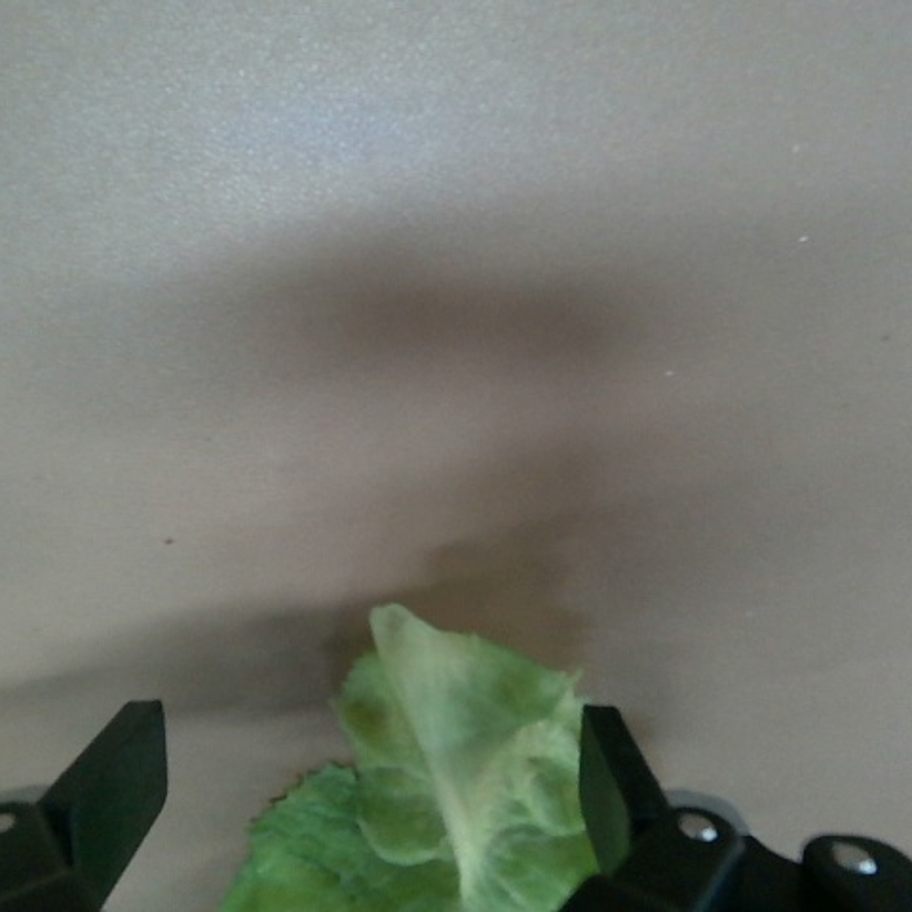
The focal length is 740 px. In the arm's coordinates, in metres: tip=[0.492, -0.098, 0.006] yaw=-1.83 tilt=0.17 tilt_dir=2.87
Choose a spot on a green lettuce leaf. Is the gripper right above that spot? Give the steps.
Green lettuce leaf: at (453, 779)
Going straight down, the gripper lands at: (380, 717)
Gap right in the picture ~ 0.017 m
Gap up in the picture ~ -0.004 m
Picture right, in the arm's axes = (cos(yaw), sin(yaw)) = (cos(-1.83), sin(-1.83)) = (-0.256, -0.967)
Picture up, in the arm's axes = (-sin(yaw), cos(yaw)) = (0.967, -0.256)
Move = gap right * picture right + gap up * picture up = 0.017 * (-0.256, -0.967) + (-0.004) * (0.967, -0.256) = (-0.008, -0.015) m
Goal = tip + move = (0.492, -0.098) + (-0.008, -0.015) = (0.484, -0.113) m
Length of the move = sqrt((-0.008)**2 + (-0.015)**2) = 0.017 m
Lined up (within 0.02 m)? 0.017 < 0.02, so yes
